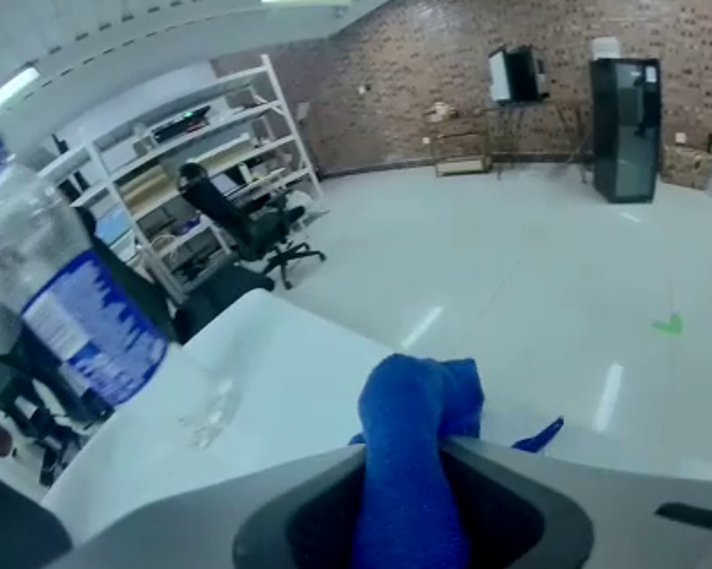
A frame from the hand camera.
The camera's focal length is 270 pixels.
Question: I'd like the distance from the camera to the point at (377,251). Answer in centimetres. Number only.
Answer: 214.9

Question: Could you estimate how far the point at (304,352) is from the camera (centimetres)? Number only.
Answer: 21.3

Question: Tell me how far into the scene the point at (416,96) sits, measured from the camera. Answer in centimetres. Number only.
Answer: 353.2

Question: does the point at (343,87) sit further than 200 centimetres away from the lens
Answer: yes

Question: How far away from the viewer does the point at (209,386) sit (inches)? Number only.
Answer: 7.0

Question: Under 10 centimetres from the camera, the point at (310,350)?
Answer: no

